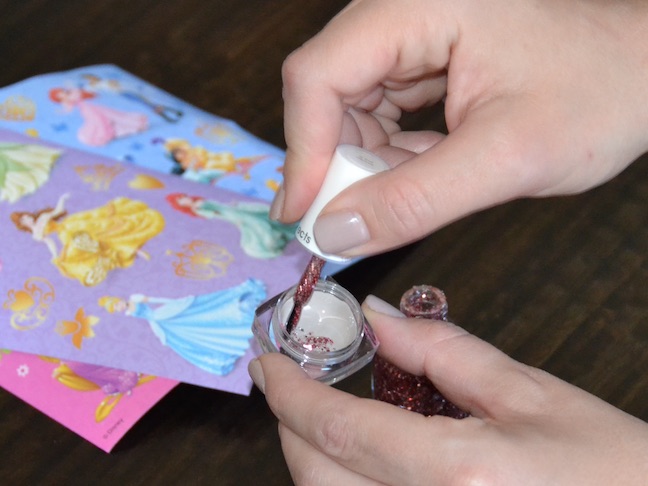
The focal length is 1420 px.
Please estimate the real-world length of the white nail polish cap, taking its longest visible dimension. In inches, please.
1.1 inches
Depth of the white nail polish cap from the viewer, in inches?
13.8 inches
